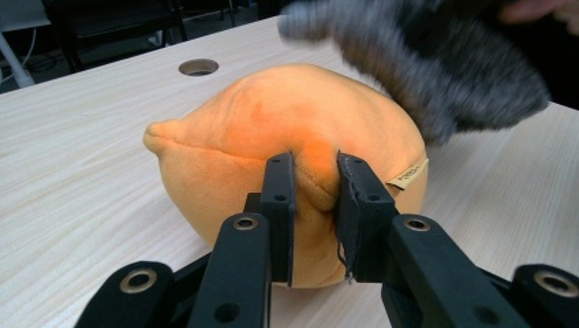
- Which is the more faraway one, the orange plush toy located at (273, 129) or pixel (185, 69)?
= pixel (185, 69)
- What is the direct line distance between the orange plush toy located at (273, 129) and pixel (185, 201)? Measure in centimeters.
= 4.9
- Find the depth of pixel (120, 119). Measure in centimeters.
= 28.4
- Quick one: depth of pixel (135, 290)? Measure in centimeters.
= 5.5
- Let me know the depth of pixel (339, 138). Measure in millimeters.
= 110
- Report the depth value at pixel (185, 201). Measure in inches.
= 4.8
